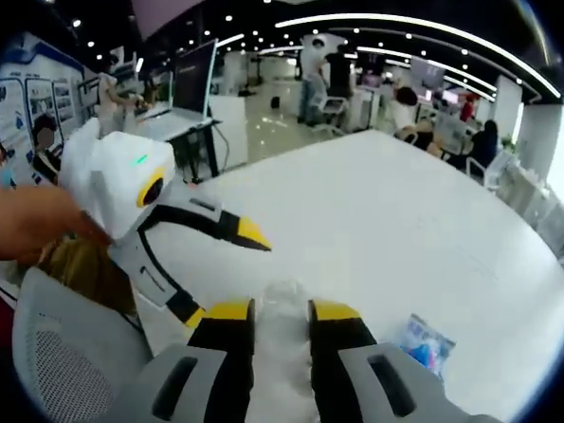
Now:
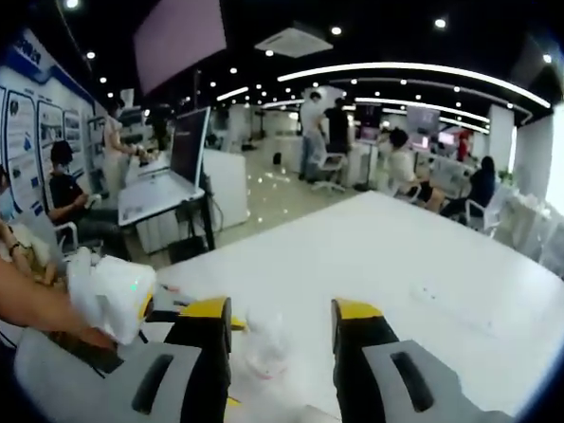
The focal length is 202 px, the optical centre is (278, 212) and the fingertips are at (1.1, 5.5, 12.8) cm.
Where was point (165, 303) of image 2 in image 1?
[180, 198]
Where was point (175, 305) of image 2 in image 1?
[192, 204]
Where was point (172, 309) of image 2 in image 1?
[187, 208]
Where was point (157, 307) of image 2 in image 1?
[170, 202]
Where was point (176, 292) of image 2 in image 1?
[195, 188]
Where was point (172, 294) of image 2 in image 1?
[190, 189]
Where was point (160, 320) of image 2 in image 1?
[172, 220]
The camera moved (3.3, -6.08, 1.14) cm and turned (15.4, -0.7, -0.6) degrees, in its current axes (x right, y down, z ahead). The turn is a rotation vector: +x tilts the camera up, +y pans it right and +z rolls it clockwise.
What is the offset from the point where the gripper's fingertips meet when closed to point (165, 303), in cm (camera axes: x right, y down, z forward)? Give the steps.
Same point in image 1: (180, 198)
Lens distortion: too large to triangulate
Depth ~ 17.5 cm
Right of the camera ~ -12.1 cm
Down from the camera ~ 9.9 cm
Offset = (right, down, depth) - fingertips = (-12.1, 9.9, 17.5) - (1.1, 5.5, 12.8) = (-13.2, 4.4, 4.7) cm
Between the fingers? no
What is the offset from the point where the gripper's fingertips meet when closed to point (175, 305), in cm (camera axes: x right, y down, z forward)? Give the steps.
Same point in image 1: (192, 204)
Lens distortion: too large to triangulate
Depth ~ 18.3 cm
Right of the camera ~ -11.2 cm
Down from the camera ~ 10.3 cm
Offset = (right, down, depth) - fingertips = (-11.2, 10.3, 18.3) - (1.1, 5.5, 12.8) = (-12.3, 4.8, 5.5) cm
Between the fingers? no
